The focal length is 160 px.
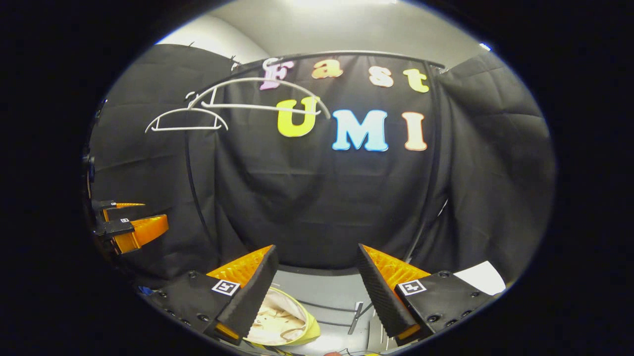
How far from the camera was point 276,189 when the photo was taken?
3.379ft

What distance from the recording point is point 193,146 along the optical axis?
33.43 inches

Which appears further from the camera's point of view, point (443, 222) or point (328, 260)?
point (328, 260)

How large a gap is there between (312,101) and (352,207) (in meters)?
0.862

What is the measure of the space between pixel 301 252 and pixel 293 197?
1.666 feet

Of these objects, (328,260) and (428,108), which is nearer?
(428,108)

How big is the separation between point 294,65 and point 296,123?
2.042 ft

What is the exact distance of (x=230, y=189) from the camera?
103.6 centimetres

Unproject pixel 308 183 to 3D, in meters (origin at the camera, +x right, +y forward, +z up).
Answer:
(-0.061, 1.015, -0.013)

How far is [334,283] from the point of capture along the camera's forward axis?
3.170ft

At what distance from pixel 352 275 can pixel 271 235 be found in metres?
0.732

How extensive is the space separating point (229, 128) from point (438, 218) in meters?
1.741

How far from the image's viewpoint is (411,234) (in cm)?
101.7

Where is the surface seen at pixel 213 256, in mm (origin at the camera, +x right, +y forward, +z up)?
(-897, 1000, -727)

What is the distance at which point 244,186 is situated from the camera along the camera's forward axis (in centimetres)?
105.4

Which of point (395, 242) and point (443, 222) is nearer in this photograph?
point (443, 222)

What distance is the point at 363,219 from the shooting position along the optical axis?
40.07 inches

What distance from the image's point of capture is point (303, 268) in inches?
44.81

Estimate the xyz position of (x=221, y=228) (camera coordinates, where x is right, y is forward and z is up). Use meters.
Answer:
(-0.792, 1.068, -0.434)

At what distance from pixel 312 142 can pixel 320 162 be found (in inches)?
6.18

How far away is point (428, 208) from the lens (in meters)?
0.906
